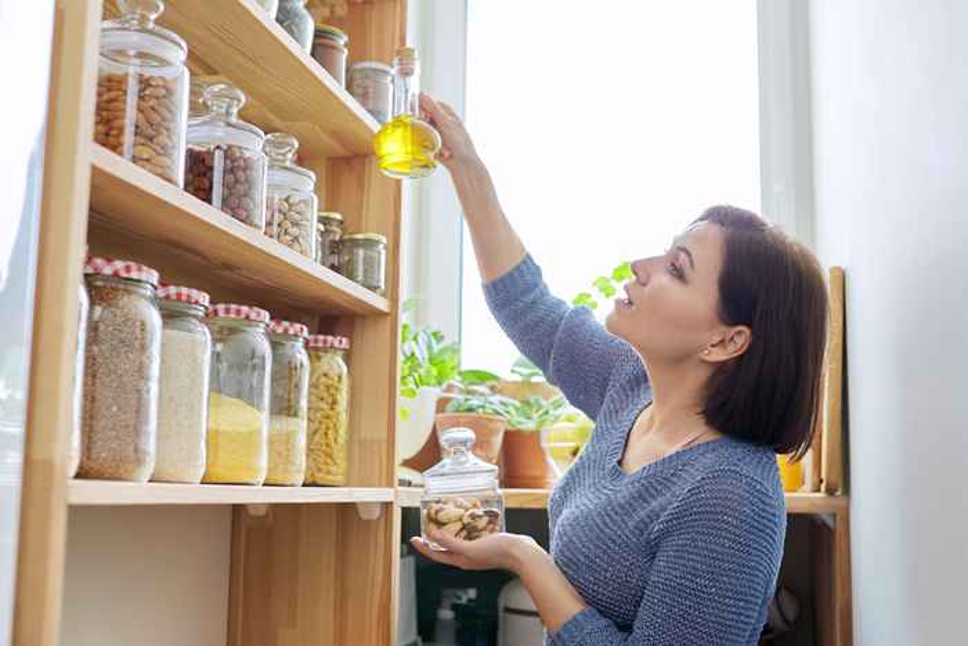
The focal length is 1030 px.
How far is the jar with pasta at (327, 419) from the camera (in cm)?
138.8
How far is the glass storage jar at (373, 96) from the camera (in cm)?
148.8
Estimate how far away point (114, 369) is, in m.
0.91
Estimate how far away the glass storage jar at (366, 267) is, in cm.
146.0
